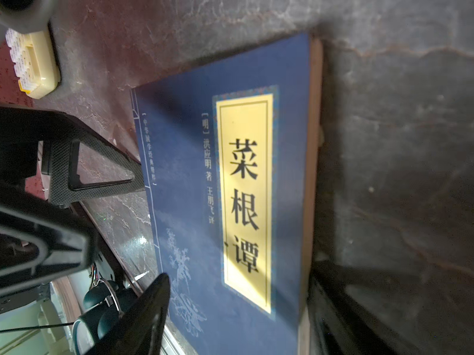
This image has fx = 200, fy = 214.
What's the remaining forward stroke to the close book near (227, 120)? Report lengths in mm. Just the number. 26
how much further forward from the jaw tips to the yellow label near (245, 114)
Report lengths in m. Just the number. 0.021
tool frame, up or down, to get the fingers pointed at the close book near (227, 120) up
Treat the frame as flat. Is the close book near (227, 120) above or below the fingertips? above
